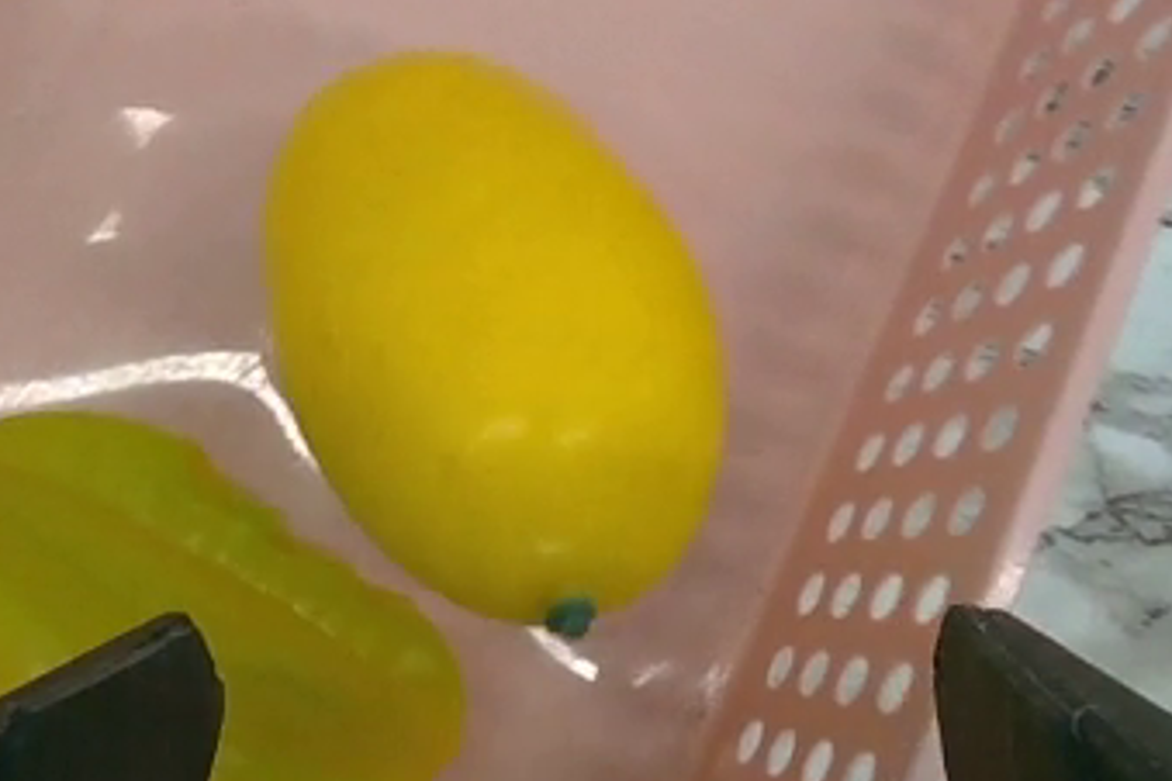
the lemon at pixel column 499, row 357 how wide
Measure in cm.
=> About 6.6 centimeters
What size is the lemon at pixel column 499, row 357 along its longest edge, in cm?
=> About 9.7 centimeters
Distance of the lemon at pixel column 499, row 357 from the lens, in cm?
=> About 19.5 centimeters
